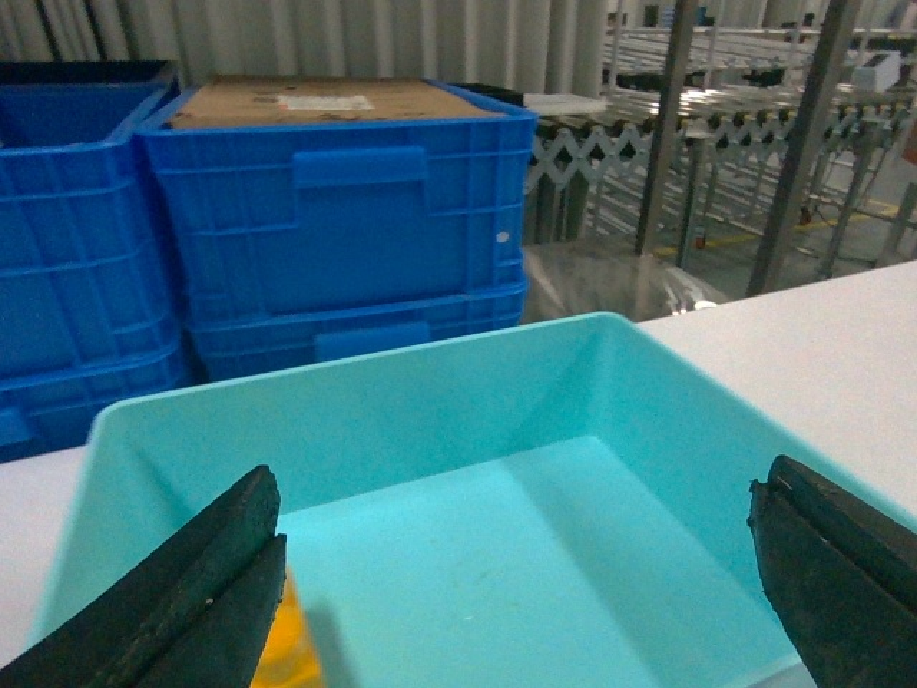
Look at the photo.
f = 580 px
left or right to line up w/ the orange-yellow brick seen at column 294, row 647?
From what I can see, left.
What is the projected distance from the fingertips to the blue box seen at column 358, row 237 along the approach direction?
Looks like 16.0 inches.
how far till the fingertips are even with the orange-yellow brick seen at column 294, row 647
2.5 inches from the fingertips.
